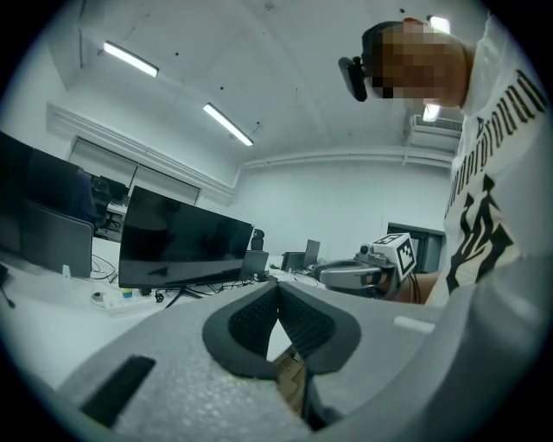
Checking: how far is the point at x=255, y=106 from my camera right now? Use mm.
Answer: 2132 millimeters.
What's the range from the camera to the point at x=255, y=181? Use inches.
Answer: 144.7 inches.
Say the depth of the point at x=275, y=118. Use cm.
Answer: 236.2 centimeters.
